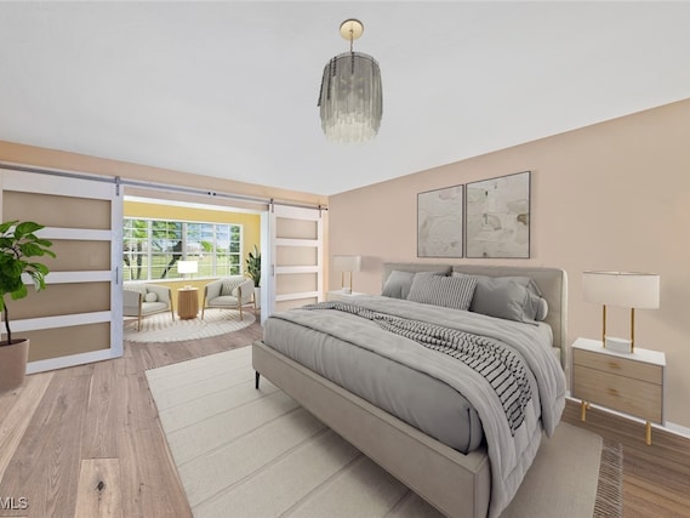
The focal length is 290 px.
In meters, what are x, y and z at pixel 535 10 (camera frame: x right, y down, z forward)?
(0.89, -1.18, 1.41)

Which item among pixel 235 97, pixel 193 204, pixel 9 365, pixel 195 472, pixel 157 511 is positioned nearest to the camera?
pixel 157 511

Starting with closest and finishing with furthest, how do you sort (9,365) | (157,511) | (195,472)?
(157,511), (195,472), (9,365)

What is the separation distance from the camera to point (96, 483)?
1516mm

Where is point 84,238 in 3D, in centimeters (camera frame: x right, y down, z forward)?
(-298, -24, 316)

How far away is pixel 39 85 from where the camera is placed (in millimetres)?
1907

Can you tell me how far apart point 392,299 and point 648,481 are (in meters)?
2.11

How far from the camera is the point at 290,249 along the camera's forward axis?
531 cm

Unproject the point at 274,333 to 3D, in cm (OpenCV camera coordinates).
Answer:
(-61, 64, 247)

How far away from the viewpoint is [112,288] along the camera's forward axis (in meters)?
3.36

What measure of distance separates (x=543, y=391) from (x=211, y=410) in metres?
2.31

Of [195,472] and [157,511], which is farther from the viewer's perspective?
[195,472]

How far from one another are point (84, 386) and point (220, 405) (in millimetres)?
1441

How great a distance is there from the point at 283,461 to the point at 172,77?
253cm

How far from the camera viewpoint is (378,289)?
446 centimetres

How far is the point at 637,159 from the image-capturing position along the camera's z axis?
2.40 meters

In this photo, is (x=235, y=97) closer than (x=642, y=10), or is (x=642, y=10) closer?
(x=642, y=10)

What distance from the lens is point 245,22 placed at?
55.9 inches

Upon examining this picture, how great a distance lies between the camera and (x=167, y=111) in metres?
2.28

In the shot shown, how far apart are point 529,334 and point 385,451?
136 centimetres

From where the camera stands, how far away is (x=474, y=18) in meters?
1.44

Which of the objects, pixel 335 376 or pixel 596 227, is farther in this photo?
pixel 596 227

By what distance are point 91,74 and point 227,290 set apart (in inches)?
178
